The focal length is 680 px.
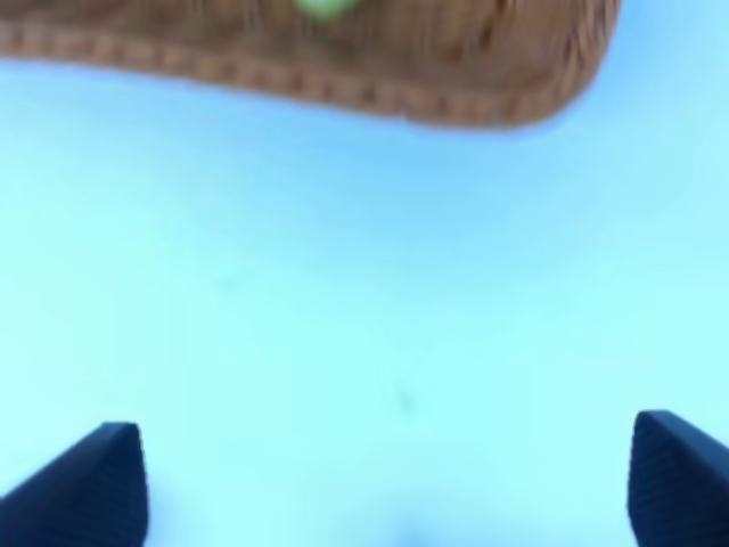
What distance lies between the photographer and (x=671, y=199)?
0.317 metres

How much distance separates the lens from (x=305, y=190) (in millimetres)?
320

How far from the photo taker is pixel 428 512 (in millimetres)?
342

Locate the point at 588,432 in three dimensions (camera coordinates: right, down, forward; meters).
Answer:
(0.109, 0.074, 0.334)

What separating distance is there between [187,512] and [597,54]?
27.8 centimetres

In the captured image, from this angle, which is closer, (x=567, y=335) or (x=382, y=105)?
(x=382, y=105)

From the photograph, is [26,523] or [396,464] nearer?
[26,523]

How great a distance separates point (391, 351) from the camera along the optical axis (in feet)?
1.084

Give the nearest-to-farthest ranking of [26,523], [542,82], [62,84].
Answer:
1. [26,523]
2. [542,82]
3. [62,84]

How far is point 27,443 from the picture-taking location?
340mm

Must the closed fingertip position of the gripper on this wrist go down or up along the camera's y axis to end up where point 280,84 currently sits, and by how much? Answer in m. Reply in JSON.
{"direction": "up", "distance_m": 0.104}

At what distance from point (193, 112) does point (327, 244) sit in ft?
0.282

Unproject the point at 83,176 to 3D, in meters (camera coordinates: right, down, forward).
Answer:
(-0.129, -0.048, 0.321)

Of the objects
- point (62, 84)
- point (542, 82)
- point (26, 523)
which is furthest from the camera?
point (62, 84)

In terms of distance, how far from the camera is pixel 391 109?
26.4 cm

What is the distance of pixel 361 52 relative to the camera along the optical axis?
288mm

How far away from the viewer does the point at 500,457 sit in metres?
0.337

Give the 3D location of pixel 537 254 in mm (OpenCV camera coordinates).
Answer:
(82, -11, 322)

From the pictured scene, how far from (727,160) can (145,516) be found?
11.67 inches

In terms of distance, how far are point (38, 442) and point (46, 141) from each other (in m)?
0.145

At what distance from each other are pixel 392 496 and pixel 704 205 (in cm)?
20.1

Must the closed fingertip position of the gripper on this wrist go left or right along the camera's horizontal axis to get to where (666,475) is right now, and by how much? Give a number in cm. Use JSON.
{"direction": "right", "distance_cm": 4.1}

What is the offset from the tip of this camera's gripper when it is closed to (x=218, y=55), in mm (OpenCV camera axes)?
(-58, -113, 135)

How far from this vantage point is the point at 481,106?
258mm

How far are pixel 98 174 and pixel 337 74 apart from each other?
5.15 inches

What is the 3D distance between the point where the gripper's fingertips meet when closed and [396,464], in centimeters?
22.7
